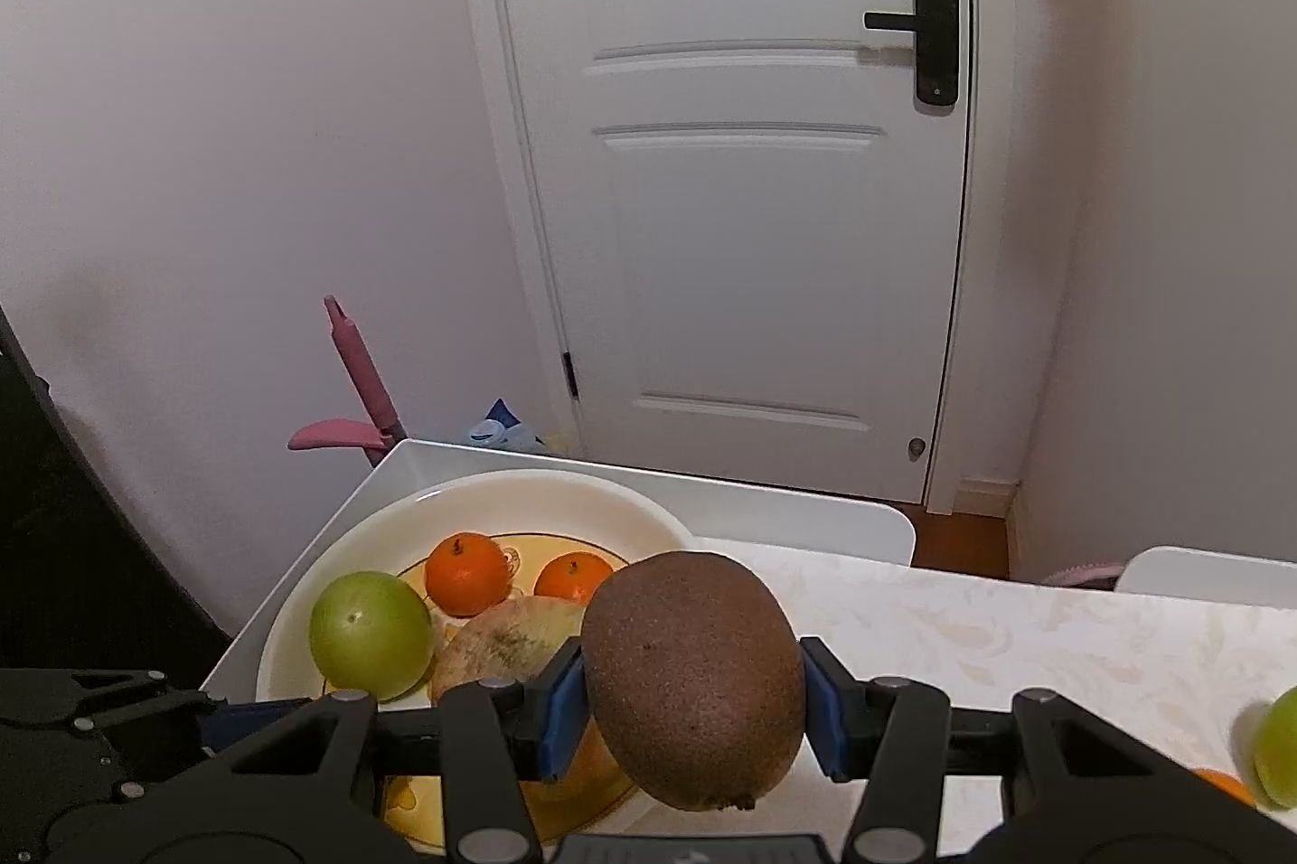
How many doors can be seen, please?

One door

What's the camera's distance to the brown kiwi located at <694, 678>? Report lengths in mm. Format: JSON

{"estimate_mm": 112}

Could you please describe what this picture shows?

A black gripper holds a brown kiwi over a table with a plate of fruit, with a white door and pale walls in the background.

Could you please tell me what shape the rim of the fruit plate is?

Round

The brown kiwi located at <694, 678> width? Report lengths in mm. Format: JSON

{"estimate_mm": 40}

